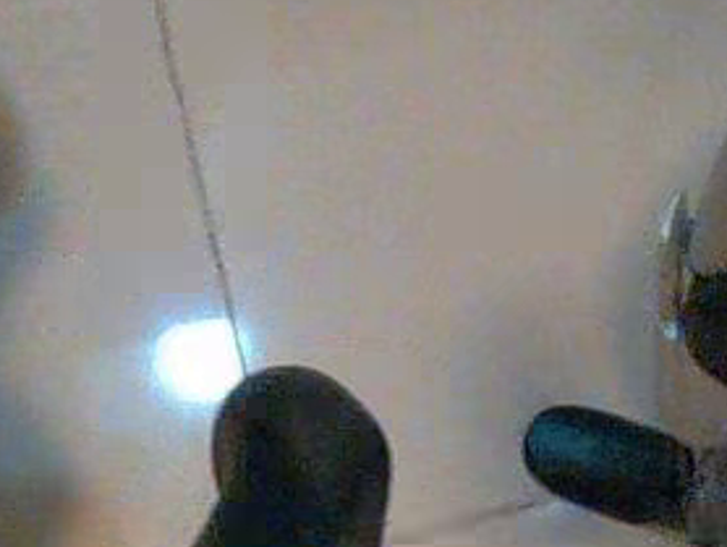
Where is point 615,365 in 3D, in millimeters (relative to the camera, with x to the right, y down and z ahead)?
(169, 62, 701)

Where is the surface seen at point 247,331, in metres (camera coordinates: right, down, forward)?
(-0.077, 0.040, 0.722)

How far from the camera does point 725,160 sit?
36.9 centimetres

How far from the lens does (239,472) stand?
8.9cm

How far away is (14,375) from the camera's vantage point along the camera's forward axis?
2.365 ft

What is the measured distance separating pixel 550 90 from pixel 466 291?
170 mm

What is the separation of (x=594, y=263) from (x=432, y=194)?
0.123m

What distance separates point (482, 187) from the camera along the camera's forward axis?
2.476 feet

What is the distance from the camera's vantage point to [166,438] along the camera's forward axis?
0.697 m

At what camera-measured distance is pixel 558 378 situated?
2.288ft

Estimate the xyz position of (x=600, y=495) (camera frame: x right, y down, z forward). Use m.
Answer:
(0.144, 0.135, 0.629)

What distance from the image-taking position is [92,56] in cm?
81.4

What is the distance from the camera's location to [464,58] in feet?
2.617

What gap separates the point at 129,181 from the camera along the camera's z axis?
0.771m

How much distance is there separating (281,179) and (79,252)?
0.147 meters
